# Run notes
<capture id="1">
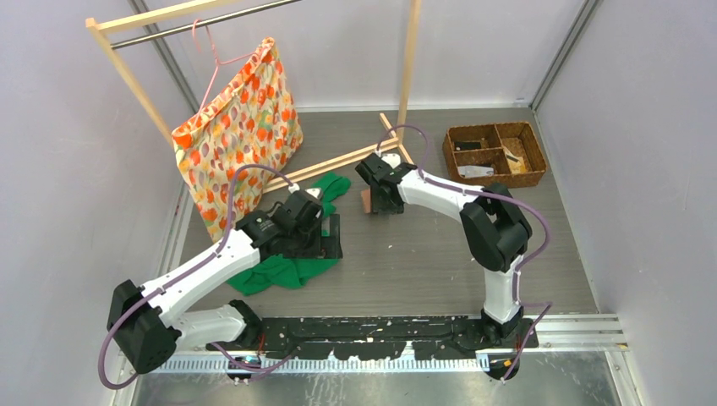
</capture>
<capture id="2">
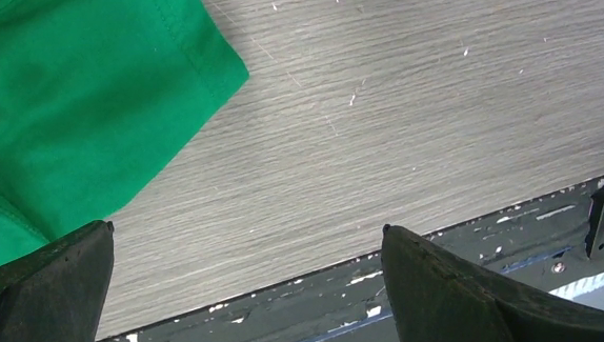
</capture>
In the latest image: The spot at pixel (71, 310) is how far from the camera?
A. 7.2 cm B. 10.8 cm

B

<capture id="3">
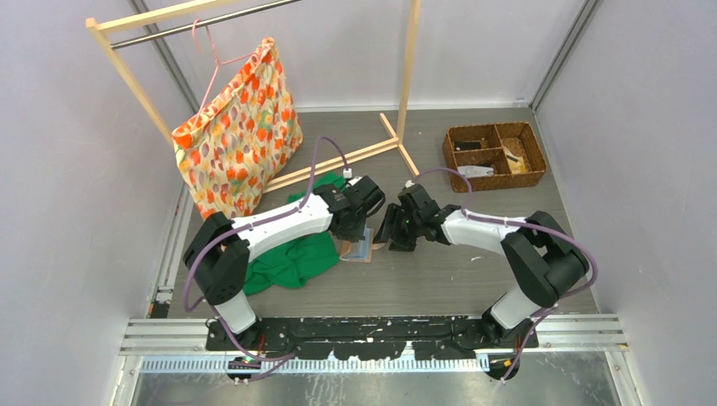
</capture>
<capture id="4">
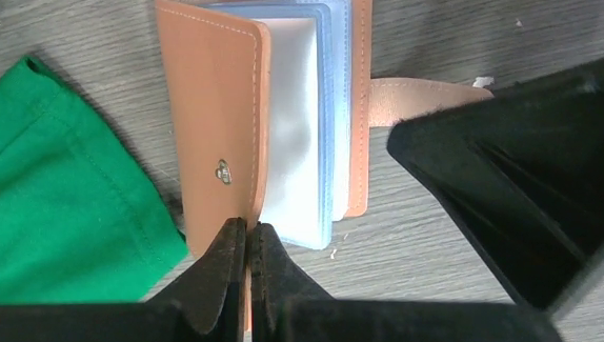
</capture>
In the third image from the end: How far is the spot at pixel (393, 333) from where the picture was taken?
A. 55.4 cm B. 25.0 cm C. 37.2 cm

C

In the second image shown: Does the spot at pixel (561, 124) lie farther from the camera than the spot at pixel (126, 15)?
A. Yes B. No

A

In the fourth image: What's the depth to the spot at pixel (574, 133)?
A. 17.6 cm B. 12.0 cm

B

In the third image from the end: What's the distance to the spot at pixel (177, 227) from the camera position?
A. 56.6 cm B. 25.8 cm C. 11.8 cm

B

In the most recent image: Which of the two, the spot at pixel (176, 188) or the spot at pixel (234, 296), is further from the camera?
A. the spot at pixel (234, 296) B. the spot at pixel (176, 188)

B

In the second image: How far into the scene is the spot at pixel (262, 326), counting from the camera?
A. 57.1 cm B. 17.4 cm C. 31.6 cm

C

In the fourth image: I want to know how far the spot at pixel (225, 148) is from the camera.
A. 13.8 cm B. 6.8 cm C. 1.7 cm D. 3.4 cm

A

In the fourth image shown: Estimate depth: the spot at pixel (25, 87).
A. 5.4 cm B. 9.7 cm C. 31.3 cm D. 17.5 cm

D

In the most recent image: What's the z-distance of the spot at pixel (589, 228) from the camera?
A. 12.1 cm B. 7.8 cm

A

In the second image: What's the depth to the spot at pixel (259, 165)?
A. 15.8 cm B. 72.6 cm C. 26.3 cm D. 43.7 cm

C

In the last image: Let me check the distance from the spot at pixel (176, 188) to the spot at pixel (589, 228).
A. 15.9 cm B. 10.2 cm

A

